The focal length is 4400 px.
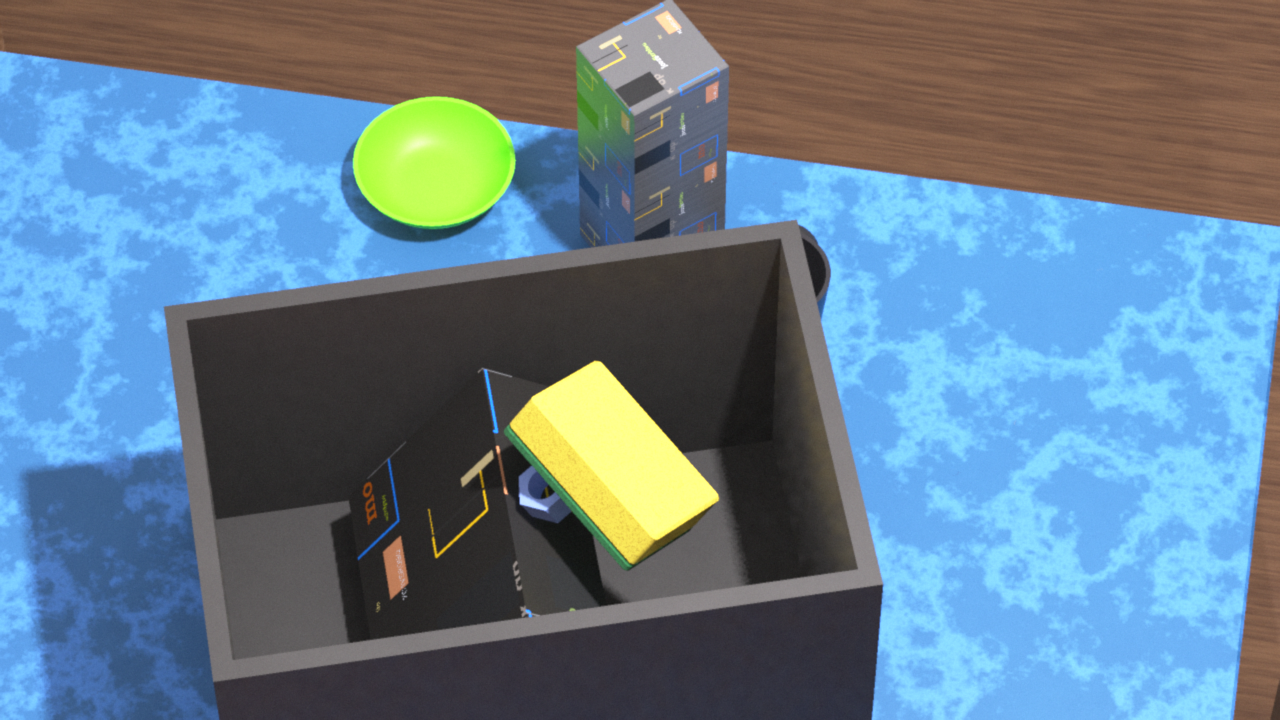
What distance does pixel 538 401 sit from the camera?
254.4 centimetres

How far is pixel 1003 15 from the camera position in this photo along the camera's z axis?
3.856 m

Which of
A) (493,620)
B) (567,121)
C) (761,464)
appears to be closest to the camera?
(493,620)

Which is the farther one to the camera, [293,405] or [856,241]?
[856,241]

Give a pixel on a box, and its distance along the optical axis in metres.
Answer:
[651, 130], 2.725 metres

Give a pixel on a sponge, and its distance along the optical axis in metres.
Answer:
(611, 465), 2.544 metres

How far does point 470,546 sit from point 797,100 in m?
1.265

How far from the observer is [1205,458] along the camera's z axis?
9.166 feet

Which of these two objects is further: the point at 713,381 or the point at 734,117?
the point at 734,117

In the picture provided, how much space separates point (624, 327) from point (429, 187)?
292 mm

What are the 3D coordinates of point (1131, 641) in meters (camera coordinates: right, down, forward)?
(0.304, 0.174, 2.717)

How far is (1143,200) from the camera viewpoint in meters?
3.741

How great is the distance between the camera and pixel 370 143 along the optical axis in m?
2.911

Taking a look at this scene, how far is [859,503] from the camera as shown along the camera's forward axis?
2513 mm

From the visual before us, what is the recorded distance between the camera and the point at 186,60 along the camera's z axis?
3829 millimetres

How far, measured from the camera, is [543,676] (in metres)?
2.502

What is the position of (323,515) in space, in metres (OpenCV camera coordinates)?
(-0.199, 0.098, 2.766)

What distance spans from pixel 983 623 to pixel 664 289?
29.7 cm

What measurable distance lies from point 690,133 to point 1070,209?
29.8cm
